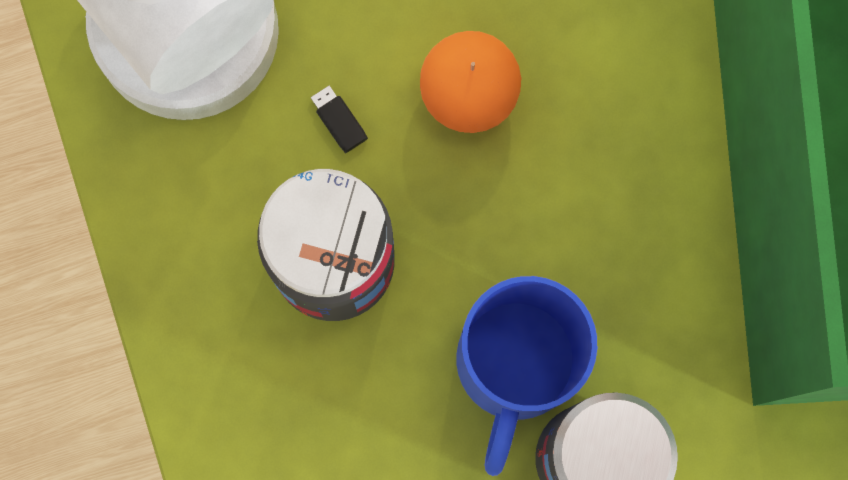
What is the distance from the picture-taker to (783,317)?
79.5 centimetres

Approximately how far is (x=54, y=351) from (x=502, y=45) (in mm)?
819

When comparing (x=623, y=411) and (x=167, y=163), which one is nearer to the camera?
(x=623, y=411)

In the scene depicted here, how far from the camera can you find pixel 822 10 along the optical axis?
0.918 metres

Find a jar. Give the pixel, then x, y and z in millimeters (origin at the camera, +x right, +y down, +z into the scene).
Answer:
(327, 244), at (-53, 2, 781)

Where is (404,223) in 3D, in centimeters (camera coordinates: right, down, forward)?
(-1.2, -1.0, 89.5)

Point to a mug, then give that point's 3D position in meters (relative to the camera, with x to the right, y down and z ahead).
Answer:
[524, 354], at (0.062, 0.071, 0.878)

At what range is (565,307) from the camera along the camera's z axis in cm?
82.2

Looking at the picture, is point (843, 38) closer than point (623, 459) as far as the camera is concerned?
No

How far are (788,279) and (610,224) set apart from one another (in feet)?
0.477

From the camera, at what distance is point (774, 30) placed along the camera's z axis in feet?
2.561

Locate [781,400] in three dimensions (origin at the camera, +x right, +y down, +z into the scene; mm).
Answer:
(207, 93, 825)

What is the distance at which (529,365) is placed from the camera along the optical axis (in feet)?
2.876

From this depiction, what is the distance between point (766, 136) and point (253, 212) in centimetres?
31.7

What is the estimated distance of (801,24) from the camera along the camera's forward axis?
0.742 metres

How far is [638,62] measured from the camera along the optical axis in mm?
914

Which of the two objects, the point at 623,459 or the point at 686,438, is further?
the point at 686,438

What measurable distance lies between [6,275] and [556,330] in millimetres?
839

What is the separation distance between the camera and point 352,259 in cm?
78.0
